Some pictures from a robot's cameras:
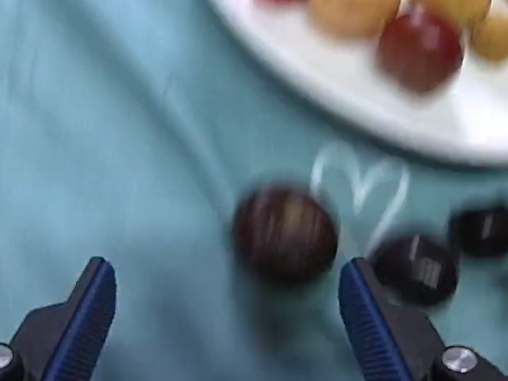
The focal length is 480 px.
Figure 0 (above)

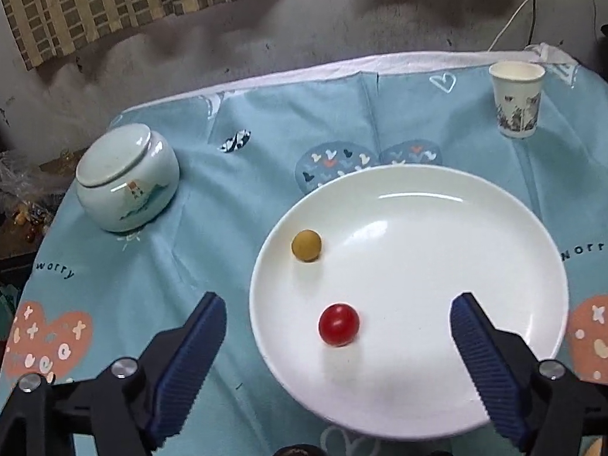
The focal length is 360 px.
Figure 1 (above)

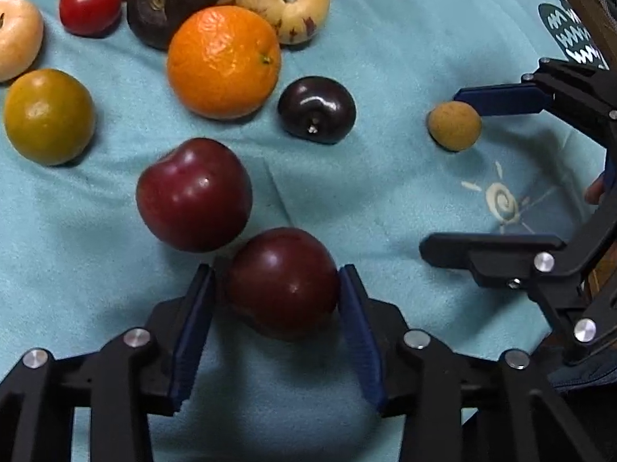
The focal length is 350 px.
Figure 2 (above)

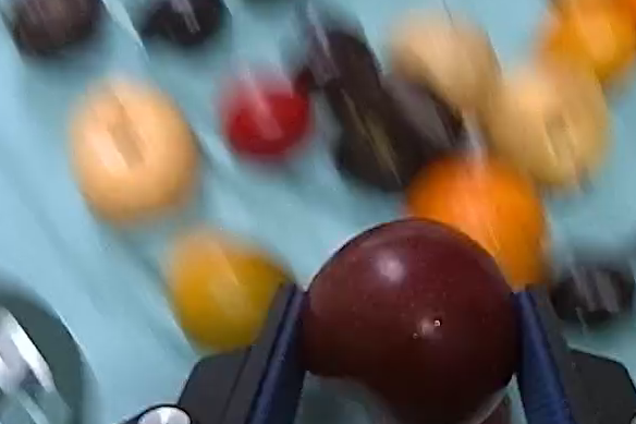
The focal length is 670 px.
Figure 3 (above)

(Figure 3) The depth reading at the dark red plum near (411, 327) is 10.2 cm.
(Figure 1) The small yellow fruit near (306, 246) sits 31.1 cm from the camera.
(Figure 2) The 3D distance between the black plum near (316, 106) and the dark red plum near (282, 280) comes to 7.0 cm.
